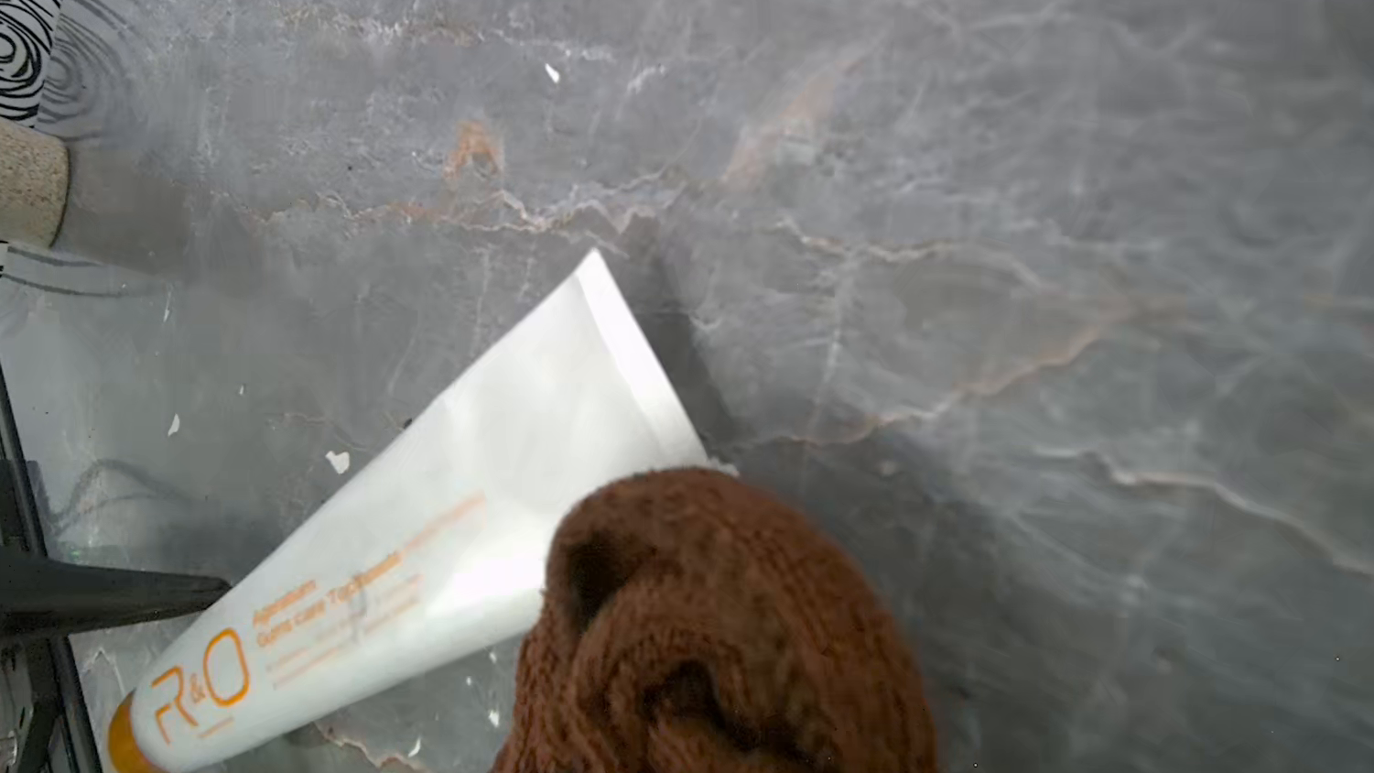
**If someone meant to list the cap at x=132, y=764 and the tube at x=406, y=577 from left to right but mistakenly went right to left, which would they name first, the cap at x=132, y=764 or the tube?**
The tube.

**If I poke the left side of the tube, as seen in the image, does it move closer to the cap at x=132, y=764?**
No.

